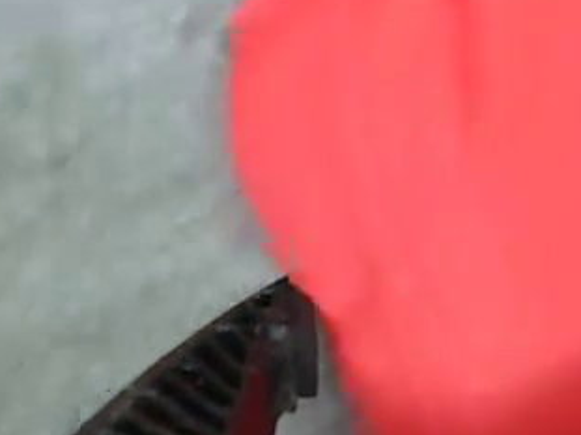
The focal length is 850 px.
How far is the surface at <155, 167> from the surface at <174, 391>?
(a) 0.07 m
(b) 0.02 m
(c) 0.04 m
c
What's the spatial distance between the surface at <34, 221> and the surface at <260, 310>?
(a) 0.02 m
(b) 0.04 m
b
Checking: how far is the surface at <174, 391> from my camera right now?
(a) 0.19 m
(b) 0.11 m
b
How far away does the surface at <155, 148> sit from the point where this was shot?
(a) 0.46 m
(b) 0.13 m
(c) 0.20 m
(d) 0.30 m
b
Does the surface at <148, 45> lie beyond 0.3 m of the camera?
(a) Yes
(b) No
b
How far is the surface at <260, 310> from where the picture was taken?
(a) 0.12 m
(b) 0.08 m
a
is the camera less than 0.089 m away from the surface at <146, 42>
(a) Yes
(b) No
b
